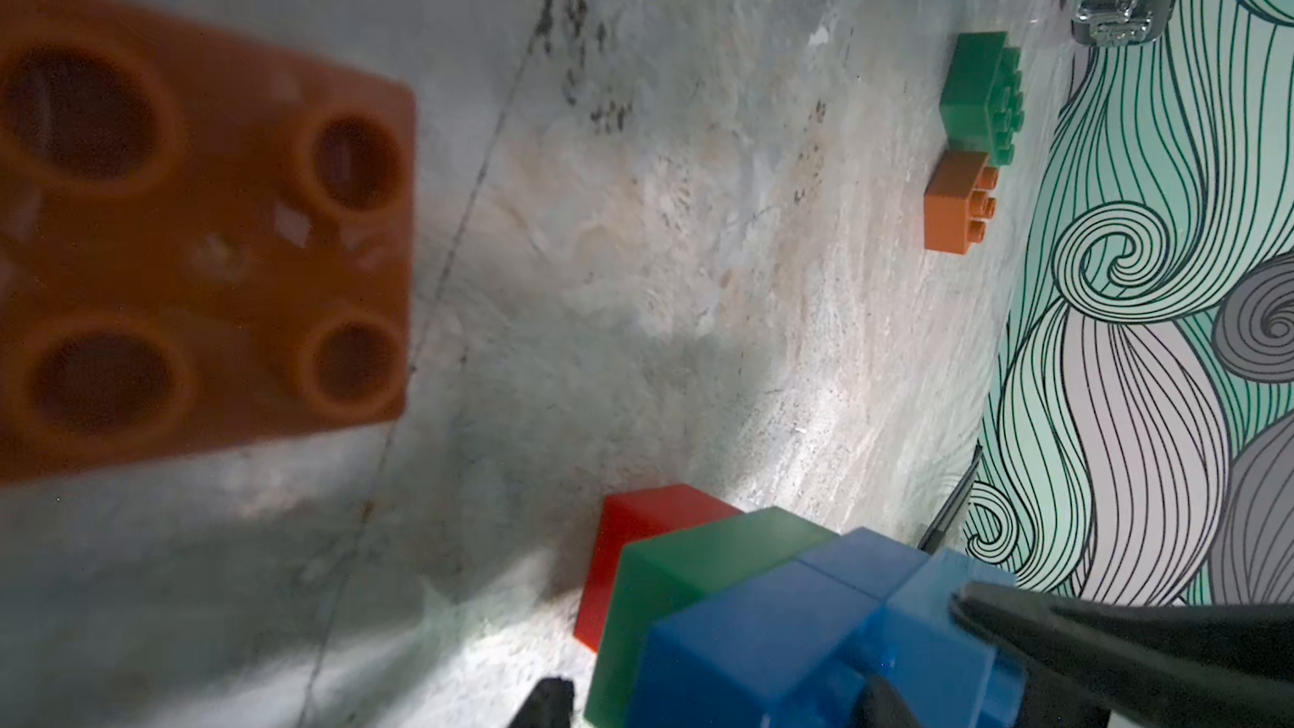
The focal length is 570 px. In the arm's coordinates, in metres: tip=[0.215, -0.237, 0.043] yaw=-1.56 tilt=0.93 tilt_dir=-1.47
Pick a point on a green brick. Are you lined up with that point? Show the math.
Green brick: at (680, 566)
Spot straight below the gripper: (632, 649)
Offset right in the picture ≈ 0.008 m
Offset up in the picture ≈ 0.015 m
Picture right, in the arm's axes = (cos(yaw), sin(yaw)) = (cos(-1.56), sin(-1.56)) = (0.011, -1.000)
Picture up, in the arm's axes = (-sin(yaw), cos(yaw)) = (1.000, 0.011)
Move = offset right × picture right + offset up × picture up = 0.008 × (0.011, -1.000) + 0.015 × (1.000, 0.011) = (0.015, -0.008) m
Target = tip + move = (0.215, -0.237) + (0.015, -0.008) = (0.230, -0.245) m
Length of the move = √(0.015² + (-0.008)²) = 0.017 m
Lined up (within 0.02 m)? 0.017 < 0.02, so yes
